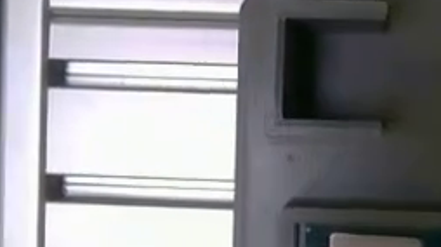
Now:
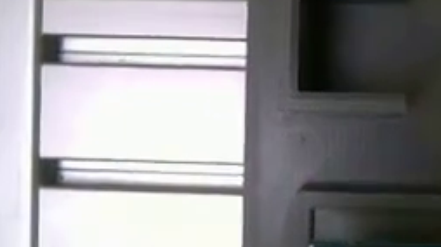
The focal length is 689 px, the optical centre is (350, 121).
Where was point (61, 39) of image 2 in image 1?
[67, 63]
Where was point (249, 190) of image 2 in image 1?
[238, 207]
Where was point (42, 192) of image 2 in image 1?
[48, 206]
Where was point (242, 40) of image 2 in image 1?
[234, 66]
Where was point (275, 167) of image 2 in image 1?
[262, 186]
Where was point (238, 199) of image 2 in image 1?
[230, 213]
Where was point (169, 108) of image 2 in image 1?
[166, 129]
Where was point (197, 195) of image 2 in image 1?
[191, 209]
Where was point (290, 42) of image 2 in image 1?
[276, 74]
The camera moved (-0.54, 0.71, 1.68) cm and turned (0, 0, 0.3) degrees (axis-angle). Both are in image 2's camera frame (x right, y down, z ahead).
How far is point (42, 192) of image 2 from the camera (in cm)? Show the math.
Match in image 1: (48, 206)
Lens distortion: small
With the camera's turn undone = (48, 206) rotated by (0, 0, -0.3) degrees = (48, 208)
Disparity in y = 208 - 192 = 16 px
Pixels from centre = 208 - 121 = 87 px
Depth = (focal length * move down - pixels from centre * move ahead) / disparity = (689 * 0.71 - 87 * 1.68) / 16 = (489.19 - 146.16) / 16 = 343.03 / 16 = 21.4 cm
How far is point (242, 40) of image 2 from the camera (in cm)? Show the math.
Match in image 1: (234, 66)
Lens distortion: small
With the camera's turn undone = (234, 66) rotated by (0, 0, -0.3) degrees = (234, 67)
Disparity in y = 67 - 40 = 27 px
Pixels from centre = 67 - 121 = -54 px
Depth = (focal length * move down - pixels from centre * move ahead) / disparity = (689 * 0.71 - (-54) * 1.68) / 27 = (489.19 - (-90.72)) / 27 = 579.91 / 27 = 21.5 cm
